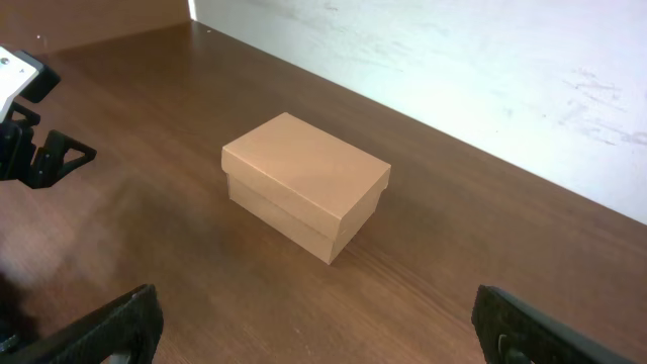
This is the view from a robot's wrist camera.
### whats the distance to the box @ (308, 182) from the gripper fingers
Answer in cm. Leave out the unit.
32.8

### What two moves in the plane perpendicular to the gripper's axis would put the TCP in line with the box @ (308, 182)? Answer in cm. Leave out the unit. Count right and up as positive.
(-1.7, -10.5)

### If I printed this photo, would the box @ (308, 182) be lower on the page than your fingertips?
no

